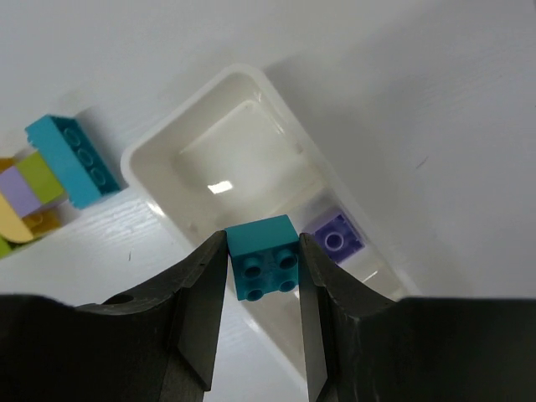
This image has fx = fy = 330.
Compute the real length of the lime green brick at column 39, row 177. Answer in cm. 3.3 centimetres.
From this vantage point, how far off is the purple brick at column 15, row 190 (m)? 0.218 metres.
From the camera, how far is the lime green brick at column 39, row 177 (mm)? 217 millimetres.
